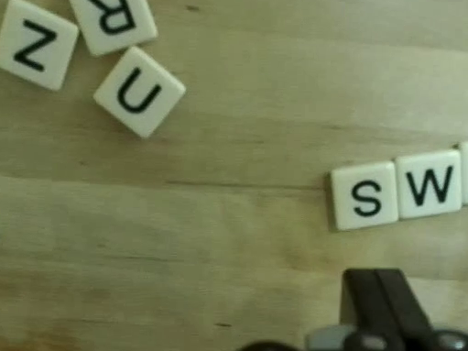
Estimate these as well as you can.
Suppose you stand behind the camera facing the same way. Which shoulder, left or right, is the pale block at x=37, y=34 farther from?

right

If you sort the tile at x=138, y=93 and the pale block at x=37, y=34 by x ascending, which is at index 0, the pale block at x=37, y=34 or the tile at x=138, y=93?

the pale block

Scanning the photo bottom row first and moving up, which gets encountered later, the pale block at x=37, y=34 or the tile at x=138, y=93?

the pale block

